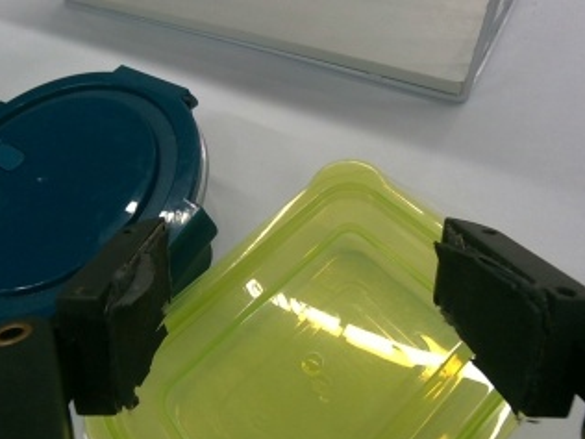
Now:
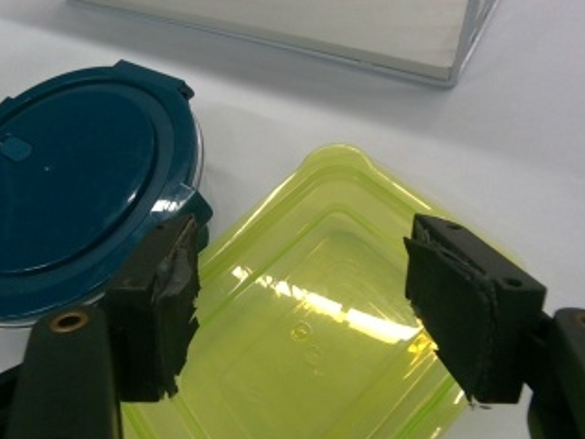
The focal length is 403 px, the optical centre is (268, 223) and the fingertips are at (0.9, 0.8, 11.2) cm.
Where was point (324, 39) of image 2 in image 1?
[333, 50]
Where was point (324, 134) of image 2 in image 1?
[333, 148]
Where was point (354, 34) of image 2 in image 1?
[363, 45]
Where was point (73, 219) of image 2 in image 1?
[67, 235]
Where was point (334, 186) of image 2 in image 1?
[345, 204]
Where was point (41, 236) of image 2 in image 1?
[32, 252]
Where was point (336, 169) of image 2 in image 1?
[348, 186]
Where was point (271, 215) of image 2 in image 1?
[279, 234]
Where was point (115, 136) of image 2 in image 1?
[114, 146]
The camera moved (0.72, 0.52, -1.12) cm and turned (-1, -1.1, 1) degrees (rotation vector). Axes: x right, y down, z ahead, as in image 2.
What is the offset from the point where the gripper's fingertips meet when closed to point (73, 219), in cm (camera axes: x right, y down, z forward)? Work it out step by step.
In image 1: (67, 235)
Lens distortion: small
With the camera's turn undone = (67, 235) rotated by (1, 1.1, -1) degrees = (77, 231)
Parallax in y = 231 − 219 = 12 px
Pixels from centre = 231 − 223 = 8 px
Depth = (focal length × move down − pixels from centre × move ahead) / parallax = (403 × 0.52 − 8 × (-1.12)) / 12 = (209.56 − (-8.96)) / 12 = 218.52 / 12 = 18.2 cm
Right of the camera = (x − centre x) × depth / focal length = (73 − 268) × 18.2 / 403 = -8.8 cm
Down from the camera = (y − centre y) × depth / focal length = (219 − 223) × 18.2 / 403 = -0.2 cm
Offset = (right, down, depth) − fingertips = (-8.8, -0.2, 18.2) − (0.9, 0.8, 11.2) = (-9.7, -1.0, 7.0) cm
Between the fingers? no
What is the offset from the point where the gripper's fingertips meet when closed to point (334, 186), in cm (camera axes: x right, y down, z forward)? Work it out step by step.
In image 1: (345, 204)
Lens distortion: small
With the camera's turn undone = (345, 204) rotated by (1, 1.1, -1) degrees = (353, 195)
Parallax in x = 353 − 334 = 19 px
Pixels from centre = 353 − 268 = 85 px
Depth = (focal length × move right − pixels from centre × move ahead) / parallax = (403 × 0.72 − 85 × (-1.12)) / 19 = (290.16 − (-95.2)) / 19 = 385.36 / 19 = 20.3 cm
Right of the camera = (x − centre x) × depth / focal length = (334 − 268) × 20.3 / 403 = 3.3 cm
Down from the camera = (y − centre y) × depth / focal length = (186 − 223) × 20.3 / 403 = -1.9 cm
Offset = (right, down, depth) − fingertips = (3.3, -1.9, 20.3) − (0.9, 0.8, 11.2) = (2.4, -2.7, 9.1) cm
Between the fingers? no
